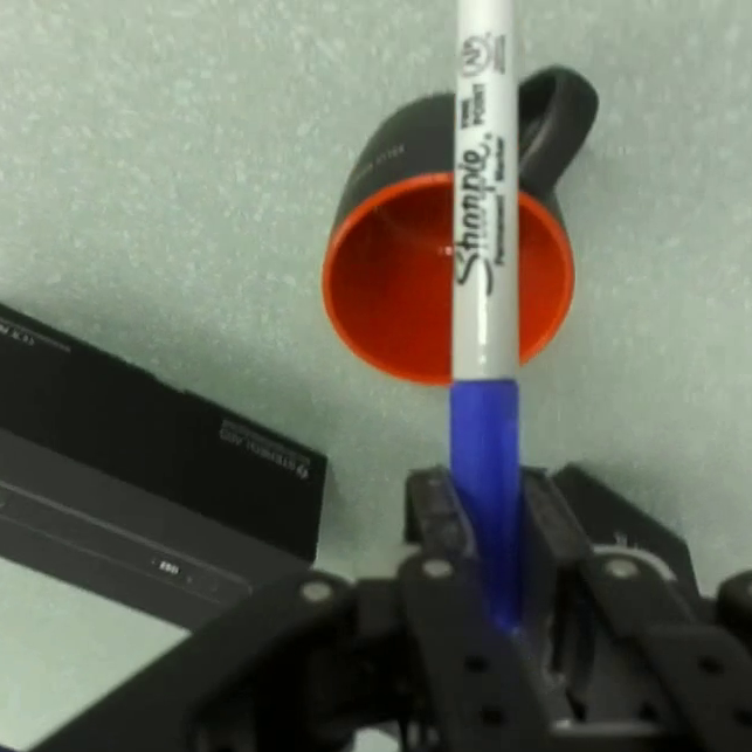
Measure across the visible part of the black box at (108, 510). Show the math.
Actual size ≈ 12.1 cm
Edge pixels: (77, 584), (163, 384)
Size in the image = √((163 - 77)² + (584 - 384)²) = 218 px
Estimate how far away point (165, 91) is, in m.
0.357
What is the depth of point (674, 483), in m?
0.488
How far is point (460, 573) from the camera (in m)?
0.126
